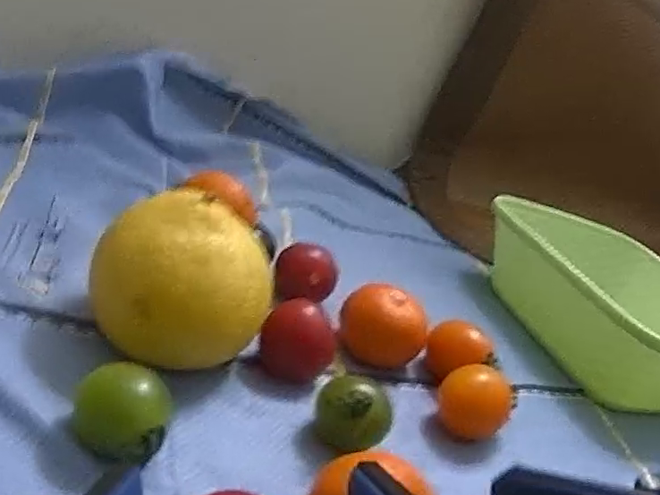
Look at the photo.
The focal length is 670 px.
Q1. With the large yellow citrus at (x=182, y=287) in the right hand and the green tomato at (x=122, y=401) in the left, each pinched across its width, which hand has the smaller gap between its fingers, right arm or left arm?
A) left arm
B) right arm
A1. A

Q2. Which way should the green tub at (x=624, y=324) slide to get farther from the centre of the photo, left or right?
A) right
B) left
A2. A

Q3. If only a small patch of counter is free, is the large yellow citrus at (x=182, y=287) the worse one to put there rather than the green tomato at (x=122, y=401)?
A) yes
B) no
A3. A

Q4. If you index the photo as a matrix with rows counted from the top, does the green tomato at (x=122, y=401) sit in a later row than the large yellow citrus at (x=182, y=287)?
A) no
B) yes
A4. B

